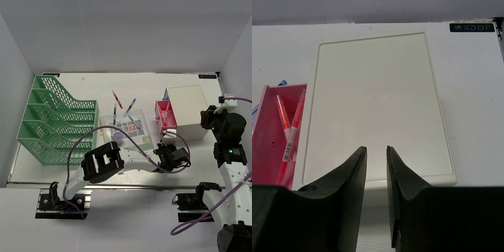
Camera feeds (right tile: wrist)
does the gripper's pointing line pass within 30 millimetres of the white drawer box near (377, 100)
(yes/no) no
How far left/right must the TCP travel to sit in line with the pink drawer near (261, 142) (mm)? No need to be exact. left by 154 millimetres
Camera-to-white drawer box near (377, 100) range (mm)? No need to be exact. approximately 254 millimetres
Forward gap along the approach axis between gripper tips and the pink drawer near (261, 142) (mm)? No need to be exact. approximately 71 millimetres
